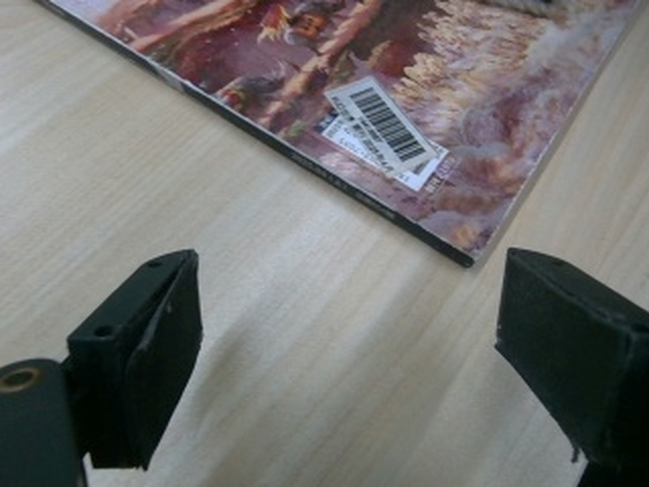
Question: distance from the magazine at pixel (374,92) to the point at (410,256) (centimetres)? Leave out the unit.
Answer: 5.8

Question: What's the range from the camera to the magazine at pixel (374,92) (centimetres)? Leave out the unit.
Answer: 14.9

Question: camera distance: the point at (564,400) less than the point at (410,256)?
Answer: Yes.

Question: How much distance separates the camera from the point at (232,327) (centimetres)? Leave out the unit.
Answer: 12.1

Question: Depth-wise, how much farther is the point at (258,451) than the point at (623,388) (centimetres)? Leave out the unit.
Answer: 4.4

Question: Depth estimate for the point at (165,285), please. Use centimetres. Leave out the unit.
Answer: 8.0

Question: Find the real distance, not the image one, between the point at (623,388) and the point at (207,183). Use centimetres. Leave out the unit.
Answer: 11.8

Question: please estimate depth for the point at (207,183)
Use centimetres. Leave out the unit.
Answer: 14.1

